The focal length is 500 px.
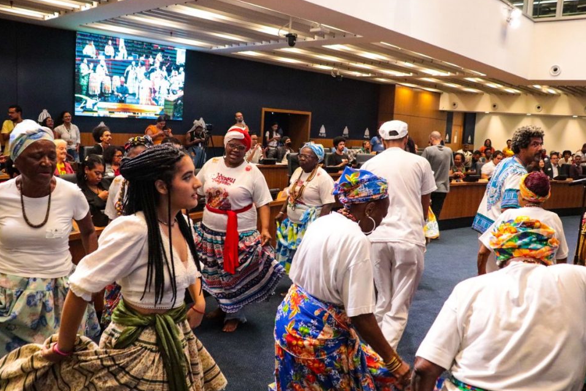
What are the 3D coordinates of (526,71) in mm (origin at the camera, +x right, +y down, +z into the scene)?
(5363, -2846, 11376)

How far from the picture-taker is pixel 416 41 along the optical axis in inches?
319

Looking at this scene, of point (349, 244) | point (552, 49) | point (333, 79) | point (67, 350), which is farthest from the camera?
point (333, 79)

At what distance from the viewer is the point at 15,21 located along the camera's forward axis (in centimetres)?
963

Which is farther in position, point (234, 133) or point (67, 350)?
point (234, 133)

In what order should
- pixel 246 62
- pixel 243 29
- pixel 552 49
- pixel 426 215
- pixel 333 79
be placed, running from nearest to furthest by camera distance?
pixel 426 215, pixel 243 29, pixel 552 49, pixel 246 62, pixel 333 79

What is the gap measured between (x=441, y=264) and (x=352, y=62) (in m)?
7.85

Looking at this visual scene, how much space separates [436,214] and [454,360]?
20.4ft

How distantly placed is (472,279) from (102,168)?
3.03m

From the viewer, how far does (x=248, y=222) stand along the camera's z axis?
3649 mm

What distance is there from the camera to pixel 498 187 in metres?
3.28

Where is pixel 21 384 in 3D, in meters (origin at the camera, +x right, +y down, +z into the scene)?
(-0.83, 0.58, 1.54)

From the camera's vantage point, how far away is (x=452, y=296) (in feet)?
5.21

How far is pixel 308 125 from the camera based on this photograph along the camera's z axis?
15.9 metres

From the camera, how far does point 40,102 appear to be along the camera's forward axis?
404 inches

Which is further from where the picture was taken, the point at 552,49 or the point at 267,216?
the point at 552,49

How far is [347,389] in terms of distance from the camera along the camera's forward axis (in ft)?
6.03

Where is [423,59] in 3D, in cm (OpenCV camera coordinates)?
(290, -301, 1104)

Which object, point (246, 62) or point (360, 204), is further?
point (246, 62)

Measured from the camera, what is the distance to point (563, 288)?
58.7 inches

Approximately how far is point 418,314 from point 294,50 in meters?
8.32

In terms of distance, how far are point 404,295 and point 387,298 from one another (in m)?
0.13

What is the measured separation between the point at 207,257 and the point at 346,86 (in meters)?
14.3
